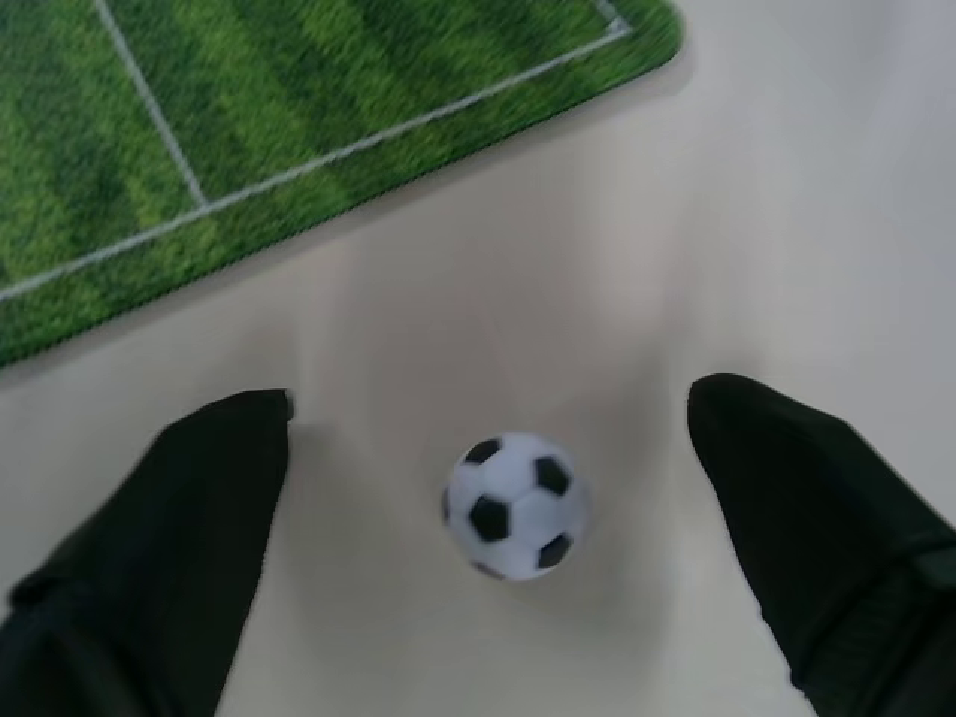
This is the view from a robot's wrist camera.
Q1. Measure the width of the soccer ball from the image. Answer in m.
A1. 0.019 m

